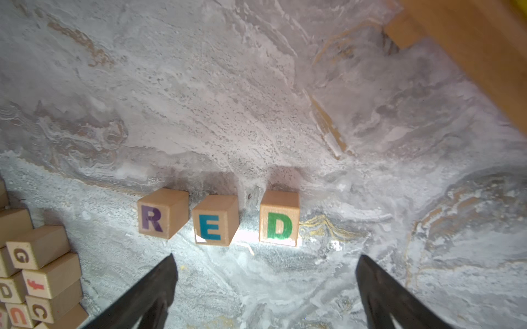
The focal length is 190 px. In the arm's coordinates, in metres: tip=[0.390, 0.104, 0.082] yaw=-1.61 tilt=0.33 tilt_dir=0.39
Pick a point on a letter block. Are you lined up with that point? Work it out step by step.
Letter block: pixel (280, 203)
Spot straight below the gripper: (272, 224)
Gap right in the image ≈ 0.006 m
Gap up in the image ≈ 0.013 m
Image right, in the arm's axes = (cos(yaw), sin(yaw)) = (cos(-1.61), sin(-1.61)) = (-0.039, -0.999)
Image up, in the arm's axes = (-sin(yaw), cos(yaw)) = (0.999, -0.039)
Move = gap right × image right + gap up × image up = 0.006 × (-0.039, -0.999) + 0.013 × (0.999, -0.039) = (0.013, -0.007) m
Goal = tip + move = (0.390, 0.104) + (0.013, -0.007) = (0.403, 0.097) m
Length of the move = √(0.013² + (-0.007)²) = 0.015 m
Lined up (within 0.02 m)? 0.015 < 0.02, so yes
